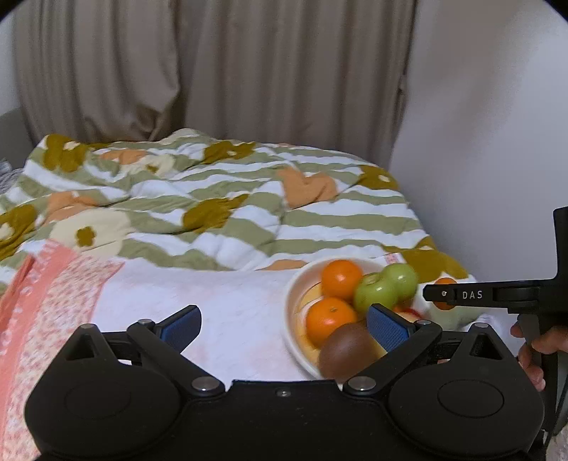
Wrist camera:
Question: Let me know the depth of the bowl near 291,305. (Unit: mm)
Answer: 315 mm

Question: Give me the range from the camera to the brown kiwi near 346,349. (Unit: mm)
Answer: 231 mm

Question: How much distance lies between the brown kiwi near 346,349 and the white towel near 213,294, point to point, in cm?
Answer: 19.1 cm

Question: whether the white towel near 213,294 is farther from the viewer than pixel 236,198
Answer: no

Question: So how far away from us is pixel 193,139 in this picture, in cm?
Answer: 111.6 cm

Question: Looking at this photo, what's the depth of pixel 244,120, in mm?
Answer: 1267 mm

